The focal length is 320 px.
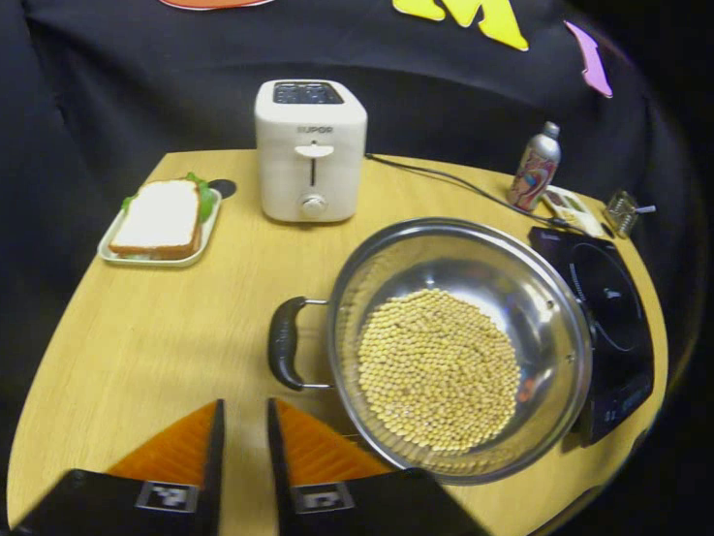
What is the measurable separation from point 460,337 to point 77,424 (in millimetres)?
356

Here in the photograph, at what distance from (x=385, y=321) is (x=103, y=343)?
0.264 metres

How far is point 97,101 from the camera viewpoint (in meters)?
0.359

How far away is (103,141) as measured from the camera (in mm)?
425

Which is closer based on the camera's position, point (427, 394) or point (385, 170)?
point (427, 394)

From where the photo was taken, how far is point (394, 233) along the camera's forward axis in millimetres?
272

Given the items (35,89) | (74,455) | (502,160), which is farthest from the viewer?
(502,160)

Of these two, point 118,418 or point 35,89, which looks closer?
point 118,418

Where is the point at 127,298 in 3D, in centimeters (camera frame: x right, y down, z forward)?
(-22.1, 3.4, 24.0)

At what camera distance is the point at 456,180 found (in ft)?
1.701

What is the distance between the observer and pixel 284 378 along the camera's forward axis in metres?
0.172

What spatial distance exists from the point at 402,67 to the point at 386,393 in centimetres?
59.2

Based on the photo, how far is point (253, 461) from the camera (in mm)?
174

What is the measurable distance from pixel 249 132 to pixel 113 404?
0.553 m

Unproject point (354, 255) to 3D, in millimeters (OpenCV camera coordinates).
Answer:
(-2, -11, 247)

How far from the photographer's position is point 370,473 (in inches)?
3.16

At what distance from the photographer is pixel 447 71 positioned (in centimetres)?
48.9

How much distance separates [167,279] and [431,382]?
10.91 inches

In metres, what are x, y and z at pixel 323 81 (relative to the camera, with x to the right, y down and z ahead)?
(-0.024, -0.303, 0.375)

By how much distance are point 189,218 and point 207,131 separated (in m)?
0.331

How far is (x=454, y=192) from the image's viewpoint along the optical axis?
1.604ft

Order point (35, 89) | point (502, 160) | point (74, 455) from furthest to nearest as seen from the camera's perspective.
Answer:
point (502, 160) > point (35, 89) > point (74, 455)

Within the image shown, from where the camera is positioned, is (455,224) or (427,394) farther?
(455,224)
